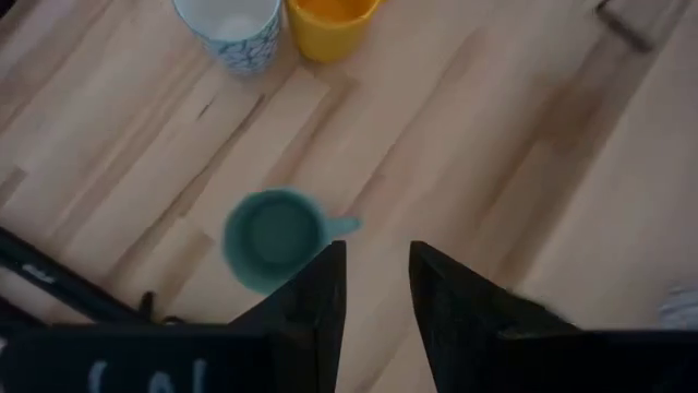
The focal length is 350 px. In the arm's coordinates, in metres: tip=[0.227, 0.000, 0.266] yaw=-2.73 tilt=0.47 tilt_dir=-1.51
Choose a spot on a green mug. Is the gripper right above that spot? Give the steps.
Green mug: at (279, 228)
Where the gripper would land: (317, 240)
Gap right in the image ≈ -0.040 m
Gap up in the image ≈ 0.012 m
Image right, in the arm's axes = (cos(yaw), sin(yaw)) = (cos(-2.73), sin(-2.73)) = (-0.916, -0.400)
Image up, in the arm's axes = (-sin(yaw), cos(yaw)) = (0.400, -0.916)
Move = gap right × image right + gap up × image up = -0.040 × (-0.916, -0.400) + 0.012 × (0.400, -0.916) = (0.041, 0.005) m
Target = tip + move = (0.227, 0.000) + (0.041, 0.005) = (0.268, 0.005) m
Length of the move = √(0.041² + 0.005²) = 0.041 m
Lined up (within 0.02 m)? 0.041 ≥ 0.02, so no
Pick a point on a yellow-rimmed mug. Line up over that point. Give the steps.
Yellow-rimmed mug: at (328, 28)
Where the gripper would land: (317, 240)
Gap right in the image ≈ -0.001 m
Gap up in the image ≈ 0.178 m
Image right, in the arm's axes = (cos(yaw), sin(yaw)) = (cos(-2.73), sin(-2.73)) = (-0.916, -0.400)
Image up, in the arm's axes = (-sin(yaw), cos(yaw)) = (0.400, -0.916)
Move = gap right × image right + gap up × image up = -0.001 × (-0.916, -0.400) + 0.178 × (0.400, -0.916) = (0.072, -0.163) m
Target = tip + move = (0.227, 0.000) + (0.072, -0.163) = (0.299, -0.163) m
Length of the move = √(0.072² + (-0.163)²) = 0.178 m
Lined up before the move (within 0.02 m)? 0.178 ≥ 0.02, so no
